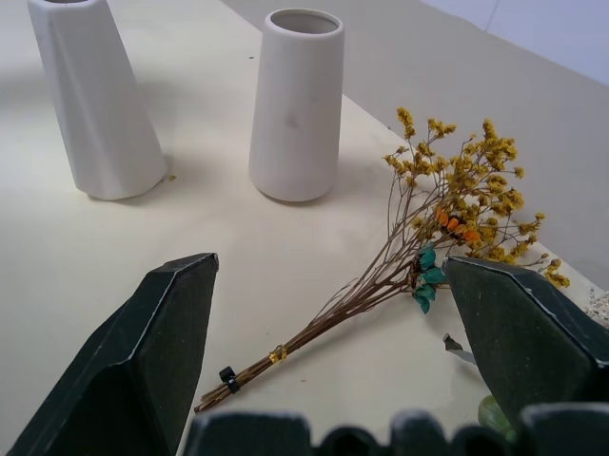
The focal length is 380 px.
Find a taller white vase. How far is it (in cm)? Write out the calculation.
Pixel: (112, 149)
Opposite edges: (54, 105), (135, 83)
Apparent span = √((135 − 54)² + (105 − 83)²) = 84 px
Real span ≈ 5.6 cm
Depth = focal length × real span ÷ apparent span = 380 × 5.6 ÷ 84 = 25.3 cm
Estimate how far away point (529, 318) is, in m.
0.07
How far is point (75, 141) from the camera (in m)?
0.27
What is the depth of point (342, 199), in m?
0.33
